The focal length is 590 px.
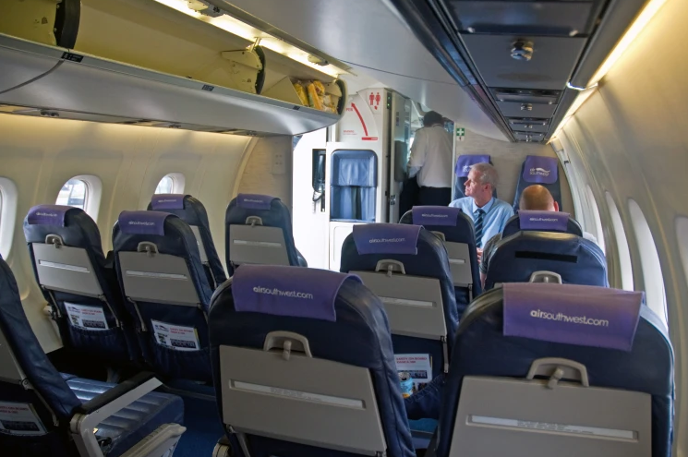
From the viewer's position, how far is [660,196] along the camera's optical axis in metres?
2.94

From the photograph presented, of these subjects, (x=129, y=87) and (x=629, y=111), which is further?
(x=129, y=87)

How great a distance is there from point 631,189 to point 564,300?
2639mm

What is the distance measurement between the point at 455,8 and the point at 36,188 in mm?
4540

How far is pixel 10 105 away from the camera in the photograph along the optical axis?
404cm

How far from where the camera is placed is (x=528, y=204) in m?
5.64

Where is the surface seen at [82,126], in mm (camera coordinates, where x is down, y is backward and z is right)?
(-950, -5589, -2443)

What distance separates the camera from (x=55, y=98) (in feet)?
12.8

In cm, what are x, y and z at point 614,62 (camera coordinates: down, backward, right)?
(-79, -282, 129)

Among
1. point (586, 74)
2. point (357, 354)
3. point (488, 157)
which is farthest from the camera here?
point (488, 157)

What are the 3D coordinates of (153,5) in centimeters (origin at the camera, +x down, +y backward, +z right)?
(-165, -440, -140)

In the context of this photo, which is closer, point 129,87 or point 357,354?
point 357,354

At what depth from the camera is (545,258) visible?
3096 mm

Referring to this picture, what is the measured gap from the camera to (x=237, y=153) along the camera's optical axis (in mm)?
8507

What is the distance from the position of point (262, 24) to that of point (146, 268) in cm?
231

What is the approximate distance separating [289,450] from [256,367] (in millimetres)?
387

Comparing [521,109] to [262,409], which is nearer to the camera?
[262,409]

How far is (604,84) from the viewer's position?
3.34 meters

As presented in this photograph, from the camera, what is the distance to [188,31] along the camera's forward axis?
497cm

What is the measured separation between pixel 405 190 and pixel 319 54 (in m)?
5.51

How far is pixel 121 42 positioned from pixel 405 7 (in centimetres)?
317

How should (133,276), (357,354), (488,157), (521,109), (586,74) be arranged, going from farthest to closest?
(488,157)
(521,109)
(133,276)
(586,74)
(357,354)

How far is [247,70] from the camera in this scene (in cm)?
567
